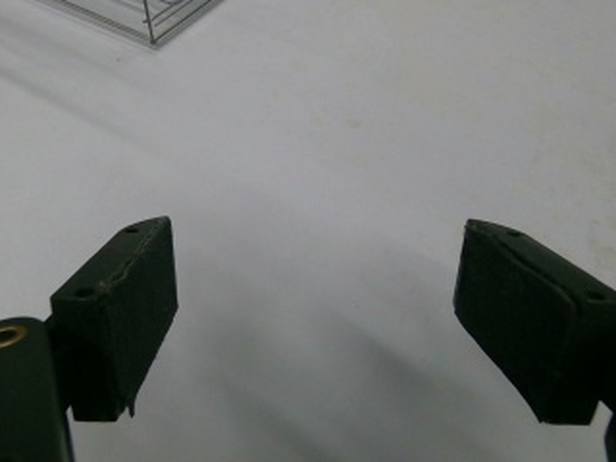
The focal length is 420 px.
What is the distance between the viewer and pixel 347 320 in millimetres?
129

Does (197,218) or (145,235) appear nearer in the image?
(145,235)

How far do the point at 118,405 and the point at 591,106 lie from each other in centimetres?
22.6

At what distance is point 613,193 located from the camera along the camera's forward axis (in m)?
0.170

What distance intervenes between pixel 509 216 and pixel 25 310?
0.165m

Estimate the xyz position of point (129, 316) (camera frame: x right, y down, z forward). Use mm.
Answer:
(-31, 15, 72)

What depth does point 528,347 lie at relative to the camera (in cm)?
7.9

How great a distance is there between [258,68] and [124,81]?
60 mm

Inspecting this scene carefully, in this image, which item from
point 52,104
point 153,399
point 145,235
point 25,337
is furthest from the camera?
point 52,104

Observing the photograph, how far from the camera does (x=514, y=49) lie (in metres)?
0.220

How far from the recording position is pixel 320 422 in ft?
0.369

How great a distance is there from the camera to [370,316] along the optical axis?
131mm

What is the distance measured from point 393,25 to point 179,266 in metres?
0.173

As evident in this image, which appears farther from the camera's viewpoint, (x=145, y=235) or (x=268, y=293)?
(x=268, y=293)

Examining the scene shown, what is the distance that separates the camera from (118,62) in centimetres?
18.5

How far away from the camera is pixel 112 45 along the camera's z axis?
7.55 inches

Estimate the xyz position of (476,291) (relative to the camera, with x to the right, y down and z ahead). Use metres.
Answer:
(0.037, 0.013, 0.093)
